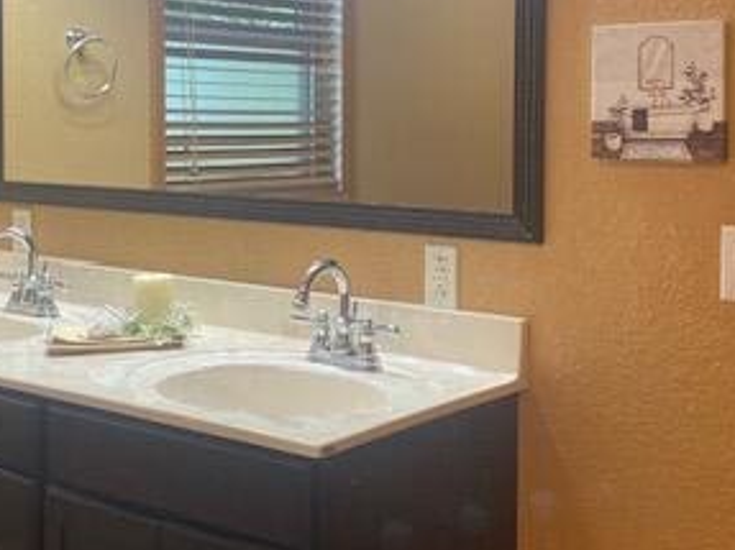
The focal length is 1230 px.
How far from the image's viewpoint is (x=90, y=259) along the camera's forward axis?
294 centimetres

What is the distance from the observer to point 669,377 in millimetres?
2049

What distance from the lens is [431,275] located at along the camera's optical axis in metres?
2.31

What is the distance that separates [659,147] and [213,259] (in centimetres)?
107

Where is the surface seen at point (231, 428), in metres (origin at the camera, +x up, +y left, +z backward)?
(-0.23, 0.20, -1.86)

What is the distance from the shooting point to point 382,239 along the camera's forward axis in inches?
93.5

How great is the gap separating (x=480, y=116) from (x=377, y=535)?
2.56 feet

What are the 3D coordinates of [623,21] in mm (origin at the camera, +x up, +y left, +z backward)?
(425, -430, -2036)

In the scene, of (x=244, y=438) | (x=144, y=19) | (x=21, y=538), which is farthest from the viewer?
(x=144, y=19)

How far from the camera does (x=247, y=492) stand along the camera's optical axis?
1864mm

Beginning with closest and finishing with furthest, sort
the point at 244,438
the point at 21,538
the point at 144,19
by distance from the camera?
the point at 244,438 < the point at 21,538 < the point at 144,19

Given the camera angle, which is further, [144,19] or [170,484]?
[144,19]

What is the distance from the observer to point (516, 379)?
7.15 feet

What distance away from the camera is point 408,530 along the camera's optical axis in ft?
6.44

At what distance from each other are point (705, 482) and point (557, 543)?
303 millimetres

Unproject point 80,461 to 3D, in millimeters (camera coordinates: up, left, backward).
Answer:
(-314, 486, -2110)

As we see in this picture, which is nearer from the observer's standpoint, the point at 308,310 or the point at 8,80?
the point at 308,310

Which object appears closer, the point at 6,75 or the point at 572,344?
the point at 572,344

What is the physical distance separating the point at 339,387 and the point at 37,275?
1.00 m

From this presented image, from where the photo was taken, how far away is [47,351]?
7.95 ft

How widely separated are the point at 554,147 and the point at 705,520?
66 cm

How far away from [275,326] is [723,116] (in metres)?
1.03

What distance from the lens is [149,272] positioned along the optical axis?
2806 mm
